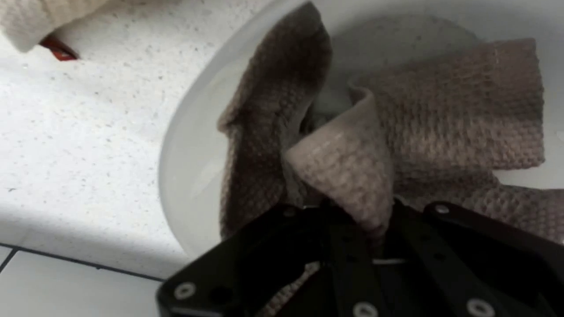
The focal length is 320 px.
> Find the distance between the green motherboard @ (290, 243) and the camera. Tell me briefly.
I can't see the green motherboard here.
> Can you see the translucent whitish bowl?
Yes.
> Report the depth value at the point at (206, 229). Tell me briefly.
27.7 cm, roughly.
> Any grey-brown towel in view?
Yes.
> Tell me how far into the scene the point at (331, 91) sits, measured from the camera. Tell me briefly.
Around 17.3 cm.
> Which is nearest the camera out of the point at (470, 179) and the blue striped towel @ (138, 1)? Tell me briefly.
I can't see the blue striped towel here.
